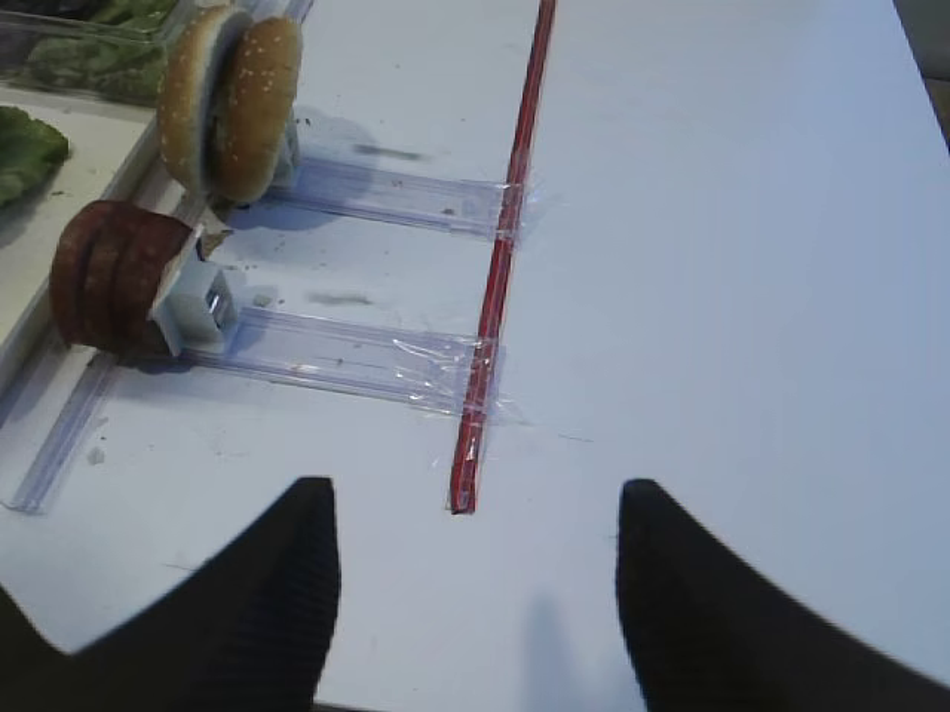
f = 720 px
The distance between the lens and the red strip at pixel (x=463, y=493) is 30 cm.
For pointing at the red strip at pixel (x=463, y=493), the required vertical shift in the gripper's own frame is down.
